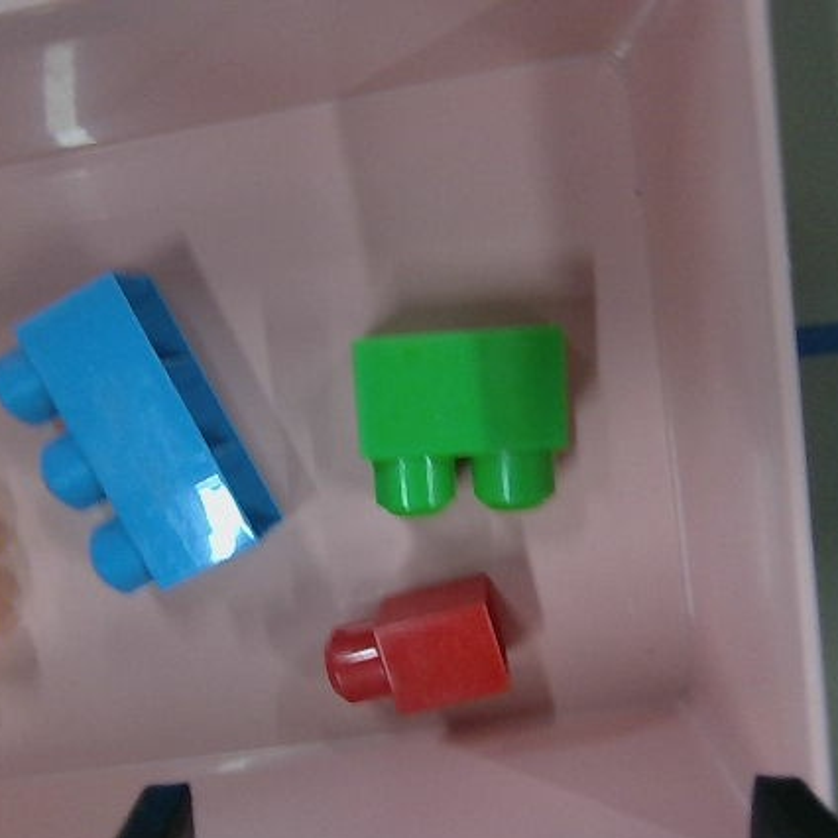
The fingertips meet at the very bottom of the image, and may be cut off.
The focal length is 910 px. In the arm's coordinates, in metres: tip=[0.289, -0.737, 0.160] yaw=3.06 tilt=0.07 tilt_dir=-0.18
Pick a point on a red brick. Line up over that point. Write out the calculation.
Red brick: at (421, 648)
Going straight down, the gripper lands at: (470, 616)
Error right in the picture ≈ -0.016 m
Error up in the picture ≈ -0.010 m
Picture right, in the arm's axes = (cos(yaw), sin(yaw)) = (cos(3.06), sin(3.06)) = (-0.997, 0.082)
Picture up, in the arm's axes = (-sin(yaw), cos(yaw)) = (-0.082, -0.997)
Move = error right × picture right + error up × picture up = -0.016 × (-0.997, 0.082) + (-0.010) × (-0.082, -0.997) = (0.017, 0.009) m
New position = tip + move = (0.289, -0.737) + (0.017, 0.009) = (0.306, -0.728) m
Length of the move = √(0.017² + 0.009²) = 0.019 m
Lined up already (within 0.02 m)? 0.019 < 0.02, so yes
